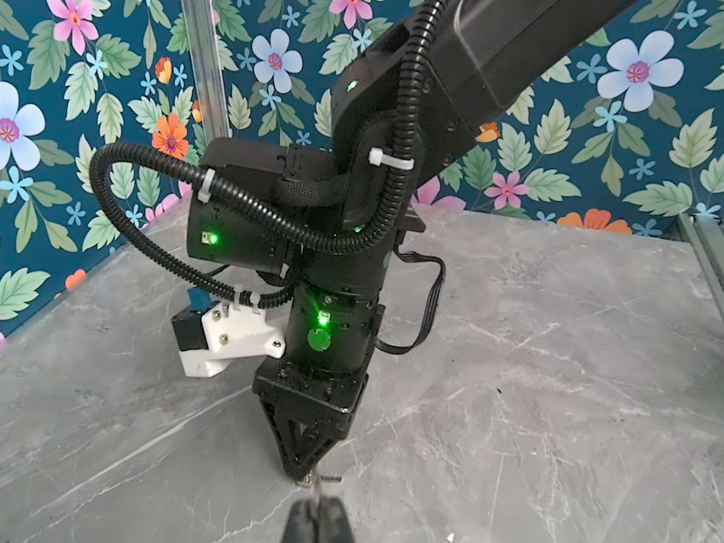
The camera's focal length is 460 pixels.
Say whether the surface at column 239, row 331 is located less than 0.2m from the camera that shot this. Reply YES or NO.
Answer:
NO
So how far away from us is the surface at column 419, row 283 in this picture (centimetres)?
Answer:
Around 56.0cm.
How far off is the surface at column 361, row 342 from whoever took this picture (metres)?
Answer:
Around 0.294m.
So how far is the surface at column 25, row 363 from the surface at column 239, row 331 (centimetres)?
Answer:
Around 29.1cm, point to point.
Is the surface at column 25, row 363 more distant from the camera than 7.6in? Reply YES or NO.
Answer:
YES
